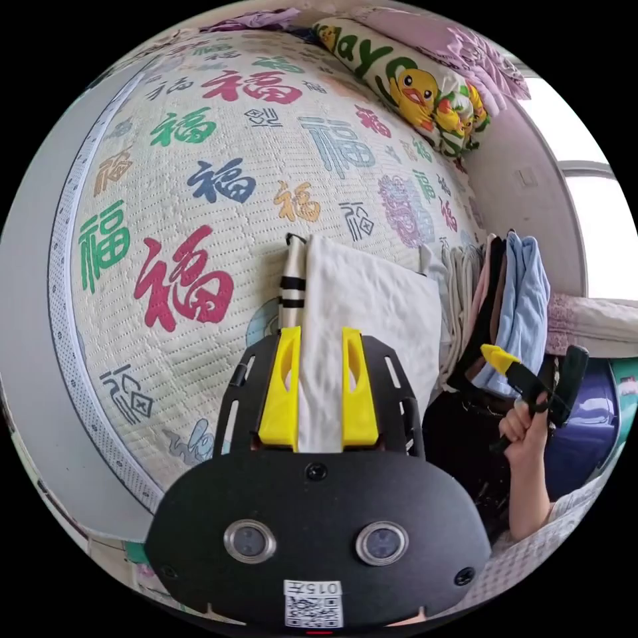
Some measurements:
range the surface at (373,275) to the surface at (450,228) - 39.1 cm
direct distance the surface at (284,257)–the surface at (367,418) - 18.2 cm
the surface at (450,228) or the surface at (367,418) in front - The surface at (367,418)
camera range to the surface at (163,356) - 14.4 cm
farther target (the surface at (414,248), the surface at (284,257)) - The surface at (414,248)
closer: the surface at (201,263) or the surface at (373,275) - The surface at (201,263)
